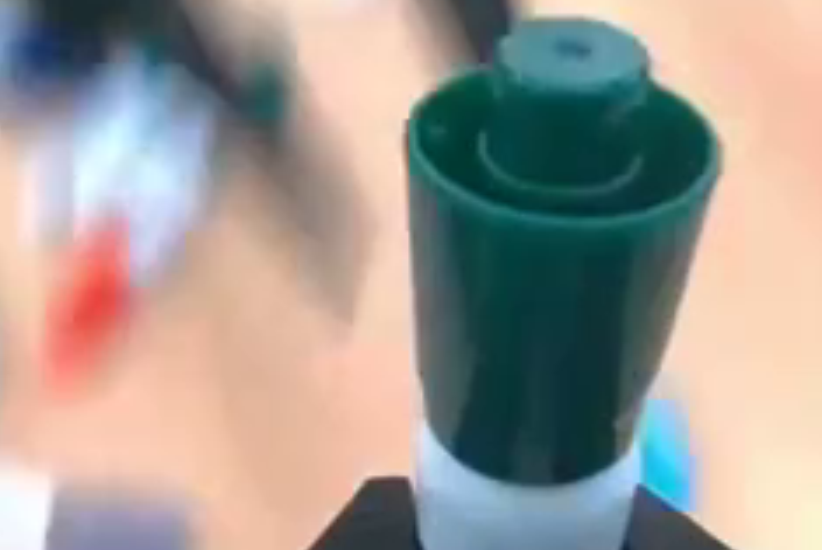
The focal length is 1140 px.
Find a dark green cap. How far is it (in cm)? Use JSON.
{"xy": [561, 148], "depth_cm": 6.7}
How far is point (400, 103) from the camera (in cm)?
36.4
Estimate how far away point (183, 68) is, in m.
0.189
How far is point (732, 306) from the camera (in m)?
0.326
